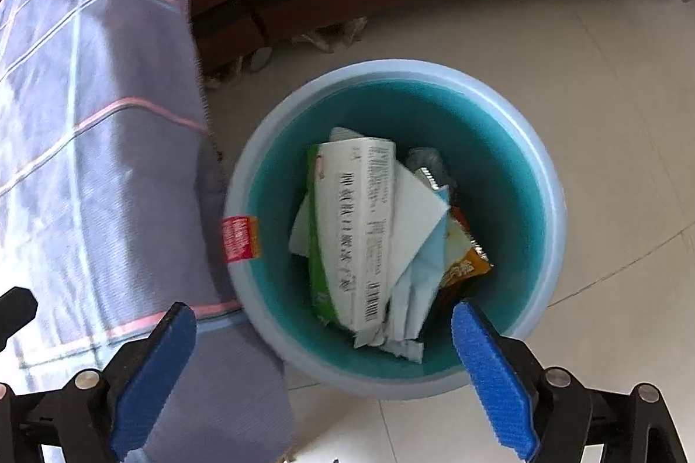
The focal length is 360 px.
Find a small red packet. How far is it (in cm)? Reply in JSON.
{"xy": [239, 239], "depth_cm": 23.8}
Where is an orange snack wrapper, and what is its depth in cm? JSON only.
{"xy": [470, 260], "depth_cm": 29.2}
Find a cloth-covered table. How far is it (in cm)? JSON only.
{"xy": [61, 114], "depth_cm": 21.9}
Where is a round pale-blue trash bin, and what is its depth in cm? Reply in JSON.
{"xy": [266, 161], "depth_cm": 25.4}
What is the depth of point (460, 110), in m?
0.251
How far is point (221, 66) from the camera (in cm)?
71.4
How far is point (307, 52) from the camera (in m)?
0.737
